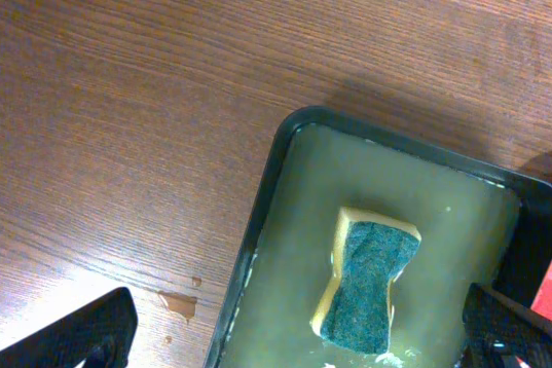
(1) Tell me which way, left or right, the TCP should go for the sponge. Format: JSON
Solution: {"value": "right"}
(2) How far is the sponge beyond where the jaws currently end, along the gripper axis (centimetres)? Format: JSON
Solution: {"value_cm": 10.9}
